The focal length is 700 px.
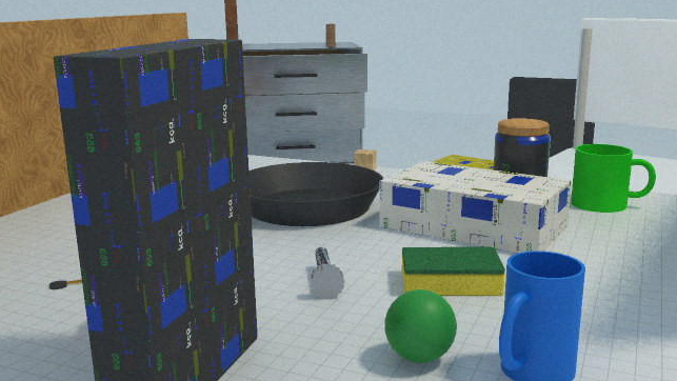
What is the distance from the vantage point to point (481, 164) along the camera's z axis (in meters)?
1.226

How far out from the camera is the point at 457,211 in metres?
0.948

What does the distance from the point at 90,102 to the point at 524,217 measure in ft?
1.938

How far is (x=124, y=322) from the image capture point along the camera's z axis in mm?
521

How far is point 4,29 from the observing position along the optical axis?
42.31 inches

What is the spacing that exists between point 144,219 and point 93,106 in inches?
3.33

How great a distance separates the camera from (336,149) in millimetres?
2730

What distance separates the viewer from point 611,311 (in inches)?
29.42

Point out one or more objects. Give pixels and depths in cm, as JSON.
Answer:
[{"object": "ball", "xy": [420, 325], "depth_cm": 61.7}, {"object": "sponge", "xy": [453, 271], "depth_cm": 78.2}, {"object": "bolt", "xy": [326, 277], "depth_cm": 78.1}, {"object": "cube", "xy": [365, 158], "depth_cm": 132.7}]

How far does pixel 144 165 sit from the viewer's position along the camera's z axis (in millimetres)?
496

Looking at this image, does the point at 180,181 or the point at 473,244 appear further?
the point at 473,244

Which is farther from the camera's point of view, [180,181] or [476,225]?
[476,225]

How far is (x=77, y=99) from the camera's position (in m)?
0.482

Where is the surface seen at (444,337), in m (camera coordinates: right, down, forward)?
(0.095, 0.131, 0.623)

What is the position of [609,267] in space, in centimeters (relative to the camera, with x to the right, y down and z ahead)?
(33.5, 9.6, 86.3)

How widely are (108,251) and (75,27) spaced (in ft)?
2.664

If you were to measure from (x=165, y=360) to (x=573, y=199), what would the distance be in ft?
2.531
